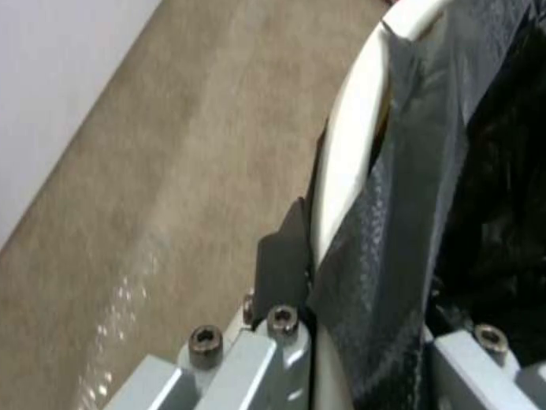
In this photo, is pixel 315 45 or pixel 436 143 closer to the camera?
pixel 436 143

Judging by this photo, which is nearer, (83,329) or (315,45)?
(83,329)

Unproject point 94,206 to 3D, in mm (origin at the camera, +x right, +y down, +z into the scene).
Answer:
(-250, 2, 546)

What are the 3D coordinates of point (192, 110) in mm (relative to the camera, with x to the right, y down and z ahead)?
(-145, -128, 710)

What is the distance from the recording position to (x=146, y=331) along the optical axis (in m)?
0.502

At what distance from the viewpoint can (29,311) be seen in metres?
0.454

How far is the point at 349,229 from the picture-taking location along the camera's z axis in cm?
10.2

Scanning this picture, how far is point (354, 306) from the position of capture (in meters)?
0.096

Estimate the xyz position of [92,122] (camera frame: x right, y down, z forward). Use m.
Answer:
(-0.276, -0.094, 0.601)

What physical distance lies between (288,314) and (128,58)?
67.7cm

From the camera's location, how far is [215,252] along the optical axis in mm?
591

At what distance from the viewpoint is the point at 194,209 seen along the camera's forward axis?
61.4 centimetres

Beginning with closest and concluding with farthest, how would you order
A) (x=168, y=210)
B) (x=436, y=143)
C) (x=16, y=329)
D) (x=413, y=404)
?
1. (x=413, y=404)
2. (x=436, y=143)
3. (x=16, y=329)
4. (x=168, y=210)

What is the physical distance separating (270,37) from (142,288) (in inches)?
21.69

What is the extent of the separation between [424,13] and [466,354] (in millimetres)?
100

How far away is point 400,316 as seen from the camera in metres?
0.092

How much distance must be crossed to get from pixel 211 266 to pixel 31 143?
0.842 feet

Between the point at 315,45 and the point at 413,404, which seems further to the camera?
the point at 315,45

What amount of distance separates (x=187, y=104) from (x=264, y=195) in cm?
19.1

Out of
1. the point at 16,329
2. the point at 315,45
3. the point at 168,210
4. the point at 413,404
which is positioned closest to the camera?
the point at 413,404

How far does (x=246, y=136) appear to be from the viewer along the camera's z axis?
0.726m

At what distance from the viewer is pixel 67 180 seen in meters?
0.543

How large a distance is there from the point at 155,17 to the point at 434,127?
0.762 m
